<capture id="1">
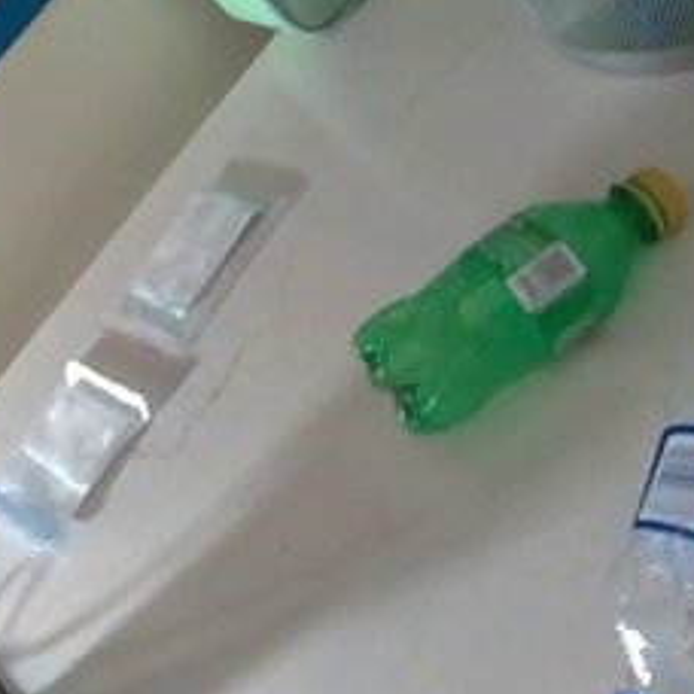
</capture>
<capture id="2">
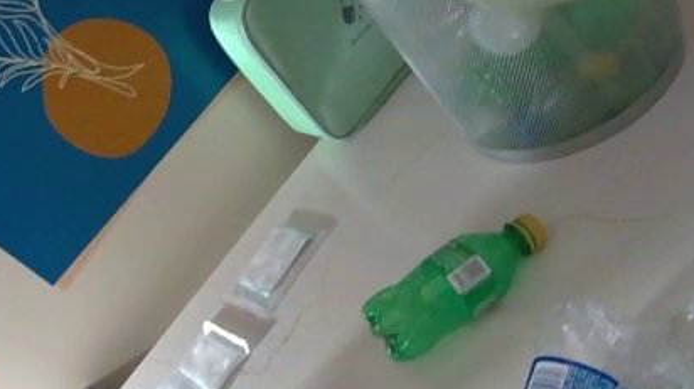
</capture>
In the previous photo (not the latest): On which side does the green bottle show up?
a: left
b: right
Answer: b
